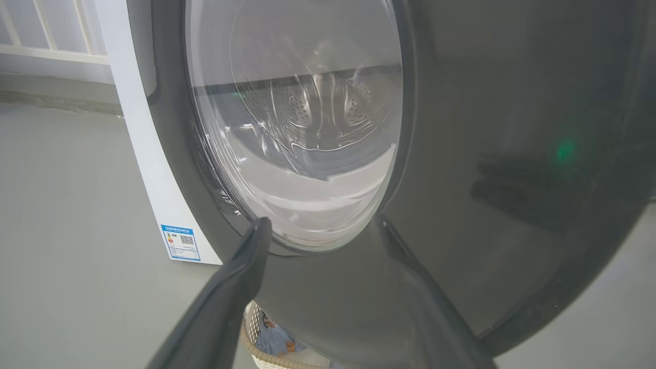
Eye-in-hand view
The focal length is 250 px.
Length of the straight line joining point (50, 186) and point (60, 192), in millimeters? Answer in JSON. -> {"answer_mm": 55}
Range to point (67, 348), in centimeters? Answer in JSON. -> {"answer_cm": 41.7}
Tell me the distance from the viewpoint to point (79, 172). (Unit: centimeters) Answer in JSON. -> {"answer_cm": 78.3}
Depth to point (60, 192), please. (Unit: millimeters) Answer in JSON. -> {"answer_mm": 701}
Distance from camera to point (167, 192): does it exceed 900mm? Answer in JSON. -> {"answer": false}
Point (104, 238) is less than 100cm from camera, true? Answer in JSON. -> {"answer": true}
